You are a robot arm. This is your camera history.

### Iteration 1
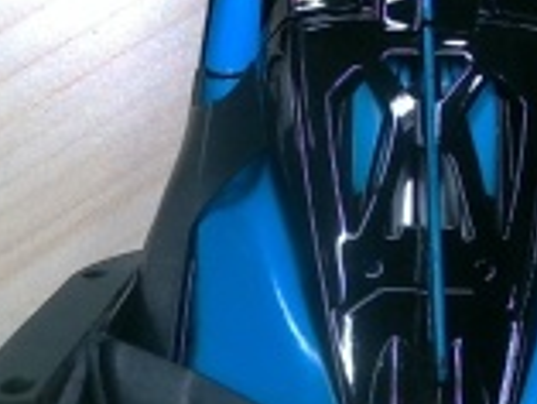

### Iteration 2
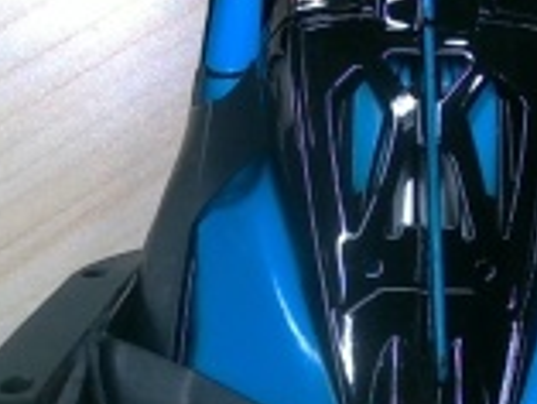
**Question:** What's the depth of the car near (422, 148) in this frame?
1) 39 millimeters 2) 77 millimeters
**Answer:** 2

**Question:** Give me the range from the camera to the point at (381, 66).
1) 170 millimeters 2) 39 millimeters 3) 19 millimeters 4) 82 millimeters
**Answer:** 4

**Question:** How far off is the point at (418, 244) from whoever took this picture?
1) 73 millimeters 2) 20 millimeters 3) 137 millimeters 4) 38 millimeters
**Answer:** 1

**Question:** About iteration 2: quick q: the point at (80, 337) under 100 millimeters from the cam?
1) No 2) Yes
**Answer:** 2

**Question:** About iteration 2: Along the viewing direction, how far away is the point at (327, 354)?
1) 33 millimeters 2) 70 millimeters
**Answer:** 2


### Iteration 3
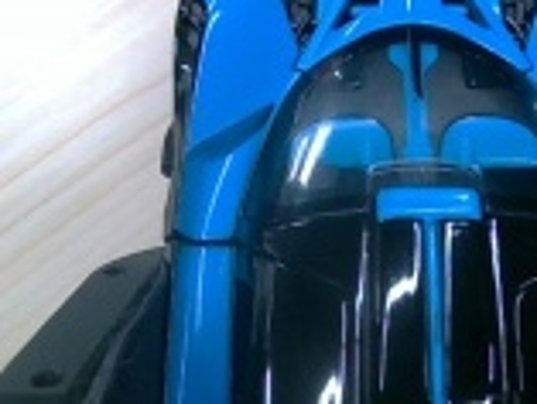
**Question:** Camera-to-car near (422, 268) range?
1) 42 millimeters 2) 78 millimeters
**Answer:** 2

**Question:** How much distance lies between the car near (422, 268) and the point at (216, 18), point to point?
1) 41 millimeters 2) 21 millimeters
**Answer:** 1

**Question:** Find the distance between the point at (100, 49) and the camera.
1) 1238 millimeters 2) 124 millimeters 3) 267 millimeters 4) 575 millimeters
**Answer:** 3


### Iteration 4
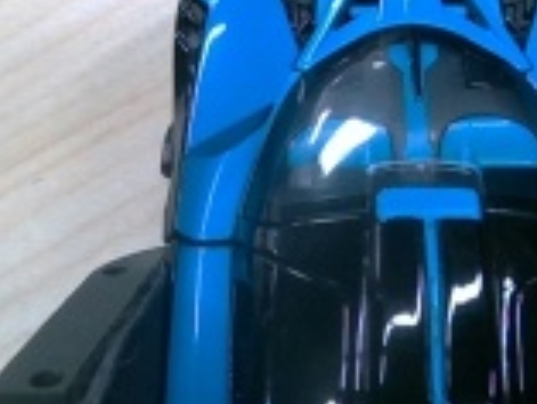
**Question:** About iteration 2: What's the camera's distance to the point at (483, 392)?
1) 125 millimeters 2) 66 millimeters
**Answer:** 2


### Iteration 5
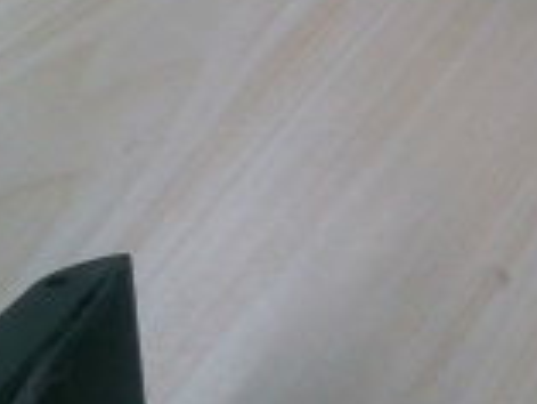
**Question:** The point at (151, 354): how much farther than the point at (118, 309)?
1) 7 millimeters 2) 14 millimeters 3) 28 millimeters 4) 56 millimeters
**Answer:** 4

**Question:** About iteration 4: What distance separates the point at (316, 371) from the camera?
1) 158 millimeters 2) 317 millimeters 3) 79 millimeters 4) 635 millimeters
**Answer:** 3

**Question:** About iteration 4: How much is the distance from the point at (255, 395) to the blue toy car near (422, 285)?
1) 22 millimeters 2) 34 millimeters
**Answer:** 1

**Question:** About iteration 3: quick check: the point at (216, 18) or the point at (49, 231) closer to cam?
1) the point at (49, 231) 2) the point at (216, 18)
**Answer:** 2

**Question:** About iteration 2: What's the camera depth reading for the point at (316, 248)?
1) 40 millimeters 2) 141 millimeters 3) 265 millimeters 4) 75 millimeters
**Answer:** 4

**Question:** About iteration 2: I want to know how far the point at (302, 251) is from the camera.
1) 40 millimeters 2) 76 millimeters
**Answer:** 2

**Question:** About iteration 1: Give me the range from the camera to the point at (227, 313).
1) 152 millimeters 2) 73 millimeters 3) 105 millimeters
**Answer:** 2

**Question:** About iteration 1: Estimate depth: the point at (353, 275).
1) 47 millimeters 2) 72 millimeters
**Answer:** 2

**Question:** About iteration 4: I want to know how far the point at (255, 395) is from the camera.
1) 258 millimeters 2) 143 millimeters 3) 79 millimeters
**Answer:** 3

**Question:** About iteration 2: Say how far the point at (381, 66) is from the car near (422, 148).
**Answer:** 11 millimeters

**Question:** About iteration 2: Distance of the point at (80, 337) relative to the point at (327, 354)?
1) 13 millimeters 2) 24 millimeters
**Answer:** 2

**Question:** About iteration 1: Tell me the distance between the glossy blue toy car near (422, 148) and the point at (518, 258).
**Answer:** 15 millimeters

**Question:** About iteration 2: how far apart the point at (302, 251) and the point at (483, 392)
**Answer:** 23 millimeters

